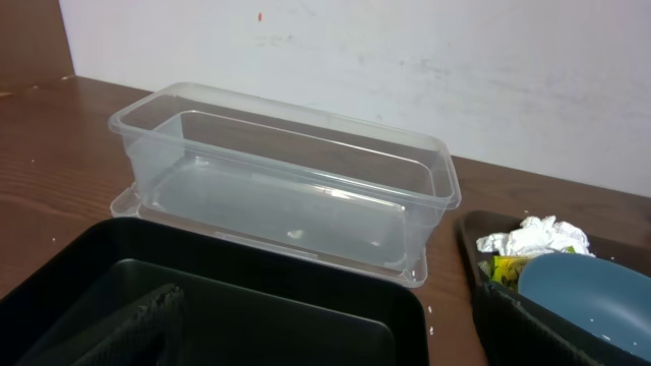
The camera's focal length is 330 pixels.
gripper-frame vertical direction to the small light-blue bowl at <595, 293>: down
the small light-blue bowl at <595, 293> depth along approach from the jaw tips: 0.17 m
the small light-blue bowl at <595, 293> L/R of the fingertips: right
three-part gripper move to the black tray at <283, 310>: 0.04 m left, 0.15 m down, 0.13 m forward
